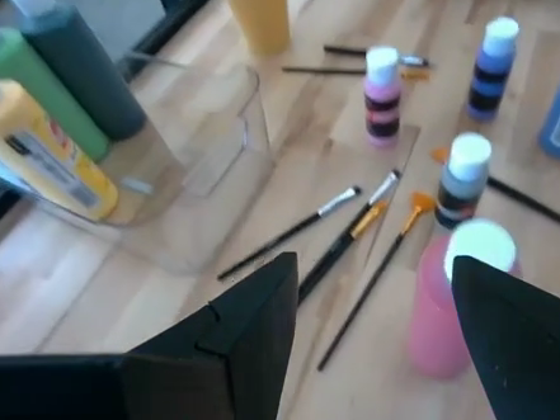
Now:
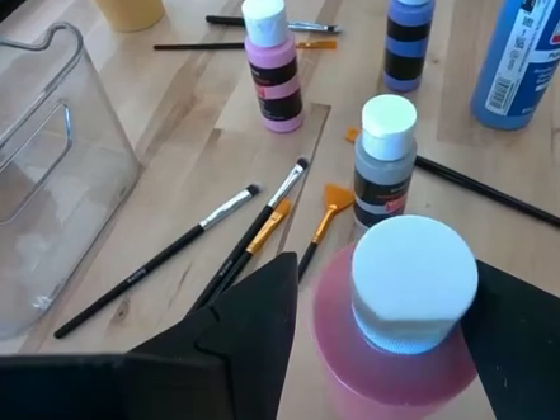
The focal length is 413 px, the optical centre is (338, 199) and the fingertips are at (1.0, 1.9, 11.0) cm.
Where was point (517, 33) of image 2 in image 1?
out of view
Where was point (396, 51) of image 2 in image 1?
[479, 90]
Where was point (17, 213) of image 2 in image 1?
[209, 192]
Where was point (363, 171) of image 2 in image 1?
[447, 187]
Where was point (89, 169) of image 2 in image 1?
[245, 164]
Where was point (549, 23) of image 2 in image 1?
out of view
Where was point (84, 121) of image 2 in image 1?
[252, 133]
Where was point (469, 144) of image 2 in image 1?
[533, 168]
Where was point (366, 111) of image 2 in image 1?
[455, 145]
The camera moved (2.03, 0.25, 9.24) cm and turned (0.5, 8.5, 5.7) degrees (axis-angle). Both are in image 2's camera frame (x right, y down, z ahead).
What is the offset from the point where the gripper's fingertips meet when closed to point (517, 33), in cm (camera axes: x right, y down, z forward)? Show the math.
Match in image 1: out of view, so can't triangulate
Depth by eye ≈ 25.7 cm
Right of the camera = (x − centre x) × depth / focal length = (517 − 338) × 25.7 / 413 = 11.1 cm
Down from the camera = (y − centre y) × depth / focal length = (33 − 199) × 25.7 / 413 = -10.3 cm
From the fingertips = (right, down, depth) − fingertips = (11.1, -10.3, 25.7) − (1.0, 1.9, 11.0) = (10.1, -12.2, 14.7) cm
Between the fingers? no
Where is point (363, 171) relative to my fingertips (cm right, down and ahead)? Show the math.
Match in image 1: (447, 187)
Lens distortion: small
With the camera's turn undone = (447, 187) rotated by (-0.5, -8.5, -5.7) degrees = (382, 183)
Parallax in x = 382 − 363 = 19 px
Pixels from centre = 382 − 338 = 44 px
Depth = (focal length × move right − pixels from centre × move ahead) / parallax = (413 × 2.03 − 44 × 9.24) / 19 = (838.39 − 406.56) / 19 = 431.83 / 19 = 22.7 cm
Right of the camera = (x − centre x) × depth / focal length = (363 − 338) × 22.7 / 413 = 1.4 cm
Down from the camera = (y − centre y) × depth / focal length = (171 − 199) × 22.7 / 413 = -1.5 cm
From the fingertips = (right, down, depth) − fingertips = (1.4, -1.5, 22.7) − (1.0, 1.9, 11.0) = (0.4, -3.4, 11.7) cm
Between the fingers? no
